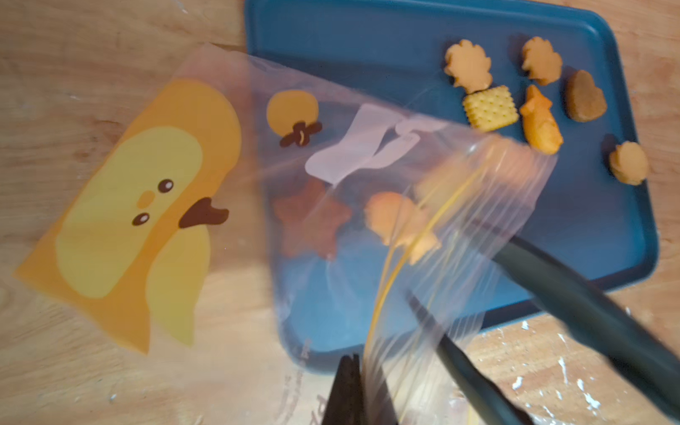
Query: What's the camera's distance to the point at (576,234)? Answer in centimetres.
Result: The point at (576,234) sits about 25.1 cm away.
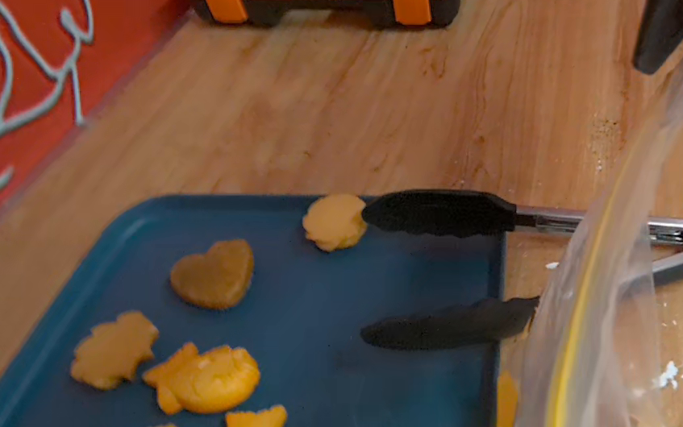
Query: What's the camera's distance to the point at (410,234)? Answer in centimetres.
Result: The point at (410,234) sits about 35.9 cm away.
